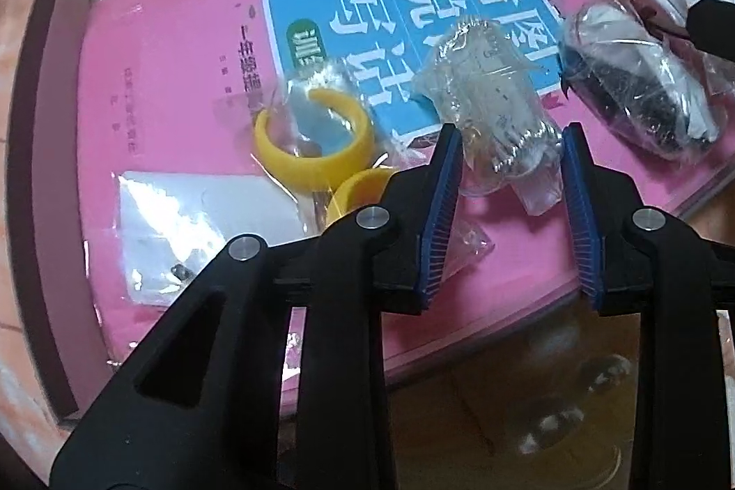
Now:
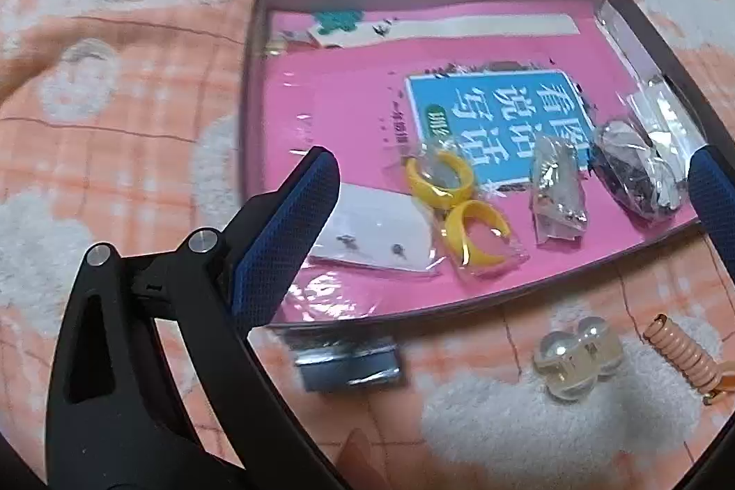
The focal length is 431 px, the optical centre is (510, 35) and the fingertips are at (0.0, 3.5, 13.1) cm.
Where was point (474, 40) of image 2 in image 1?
out of view
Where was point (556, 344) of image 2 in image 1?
[545, 420]
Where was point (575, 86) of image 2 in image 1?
out of view
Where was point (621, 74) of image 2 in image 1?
out of view
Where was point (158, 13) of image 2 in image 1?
out of view
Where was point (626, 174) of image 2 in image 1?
[627, 90]
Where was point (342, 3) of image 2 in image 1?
out of view
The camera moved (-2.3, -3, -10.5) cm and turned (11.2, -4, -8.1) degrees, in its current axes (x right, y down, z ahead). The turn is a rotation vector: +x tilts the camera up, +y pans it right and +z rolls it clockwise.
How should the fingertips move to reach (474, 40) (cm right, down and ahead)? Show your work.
In image 1: out of view, so can't triangulate
Estimated depth ~ 32.5 cm
Right of the camera = (x - centre x) * depth / focal length = (474 - 510) * 32.5 / 431 = -2.7 cm
Down from the camera = (y - centre y) * depth / focal length = (40 - 35) * 32.5 / 431 = 0.4 cm
Offset = (right, down, depth) - fingertips = (-2.7, 0.4, 32.5) - (0.0, 3.5, 13.1) = (-2.7, -3.1, 19.4) cm
If I closed now, would that point be between the fingertips? no
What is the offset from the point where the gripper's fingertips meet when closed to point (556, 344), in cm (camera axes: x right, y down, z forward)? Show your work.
In image 1: (545, 420)
Lens distortion: too large to triangulate
Estimated depth ~ 15.8 cm
Right of the camera ~ 2.1 cm
Down from the camera ~ 14.1 cm
Offset = (right, down, depth) - fingertips = (2.1, 14.1, 15.8) - (0.0, 3.5, 13.1) = (2.1, 10.6, 2.7) cm
If I closed now, would that point be between the fingertips? no
